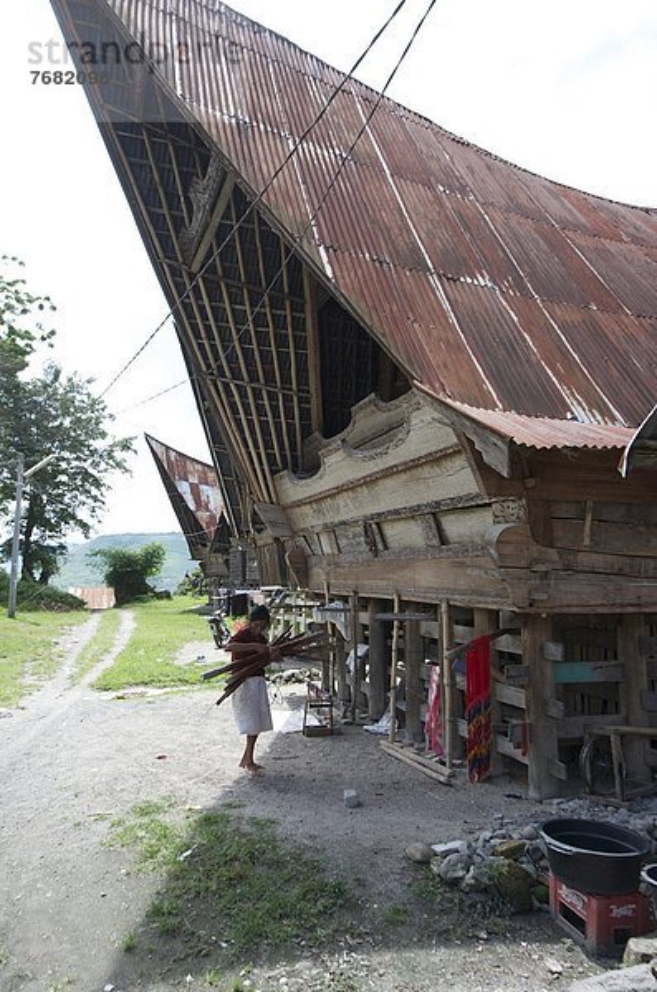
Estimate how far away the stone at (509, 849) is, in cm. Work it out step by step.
Opposite edges: (495, 849), (525, 849)
Real span: about 22.5 cm
Apparent span = 525 - 495 = 30 px
Focal length: about 640 px
Distance = focal length * real span / apparent span = 640 * 22.5 / 30 = 480.0 cm
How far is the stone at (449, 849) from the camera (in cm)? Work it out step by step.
Opposite edges: (432, 851), (467, 843)
Real span: about 27.9 cm
Apparent span = sqrt((467 - 432)^2 + (851 - 843)^2) = 36 px
Distance = focal length * real span / apparent span = 640 * 27.9 / 36 = 496.0 cm
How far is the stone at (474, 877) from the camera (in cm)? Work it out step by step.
Opposite edges: (480, 863), (480, 892)
Real span: about 20.6 cm
Apparent span = 892 - 863 = 29 px
Distance = focal length * real span / apparent span = 640 * 20.6 / 29 = 454.6 cm
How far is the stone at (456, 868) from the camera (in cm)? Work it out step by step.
Opposite edges: (438, 868), (469, 868)
Real span: about 22.7 cm
Apparent span = 469 - 438 = 31 px
Distance = focal length * real span / apparent span = 640 * 22.7 / 31 = 468.6 cm
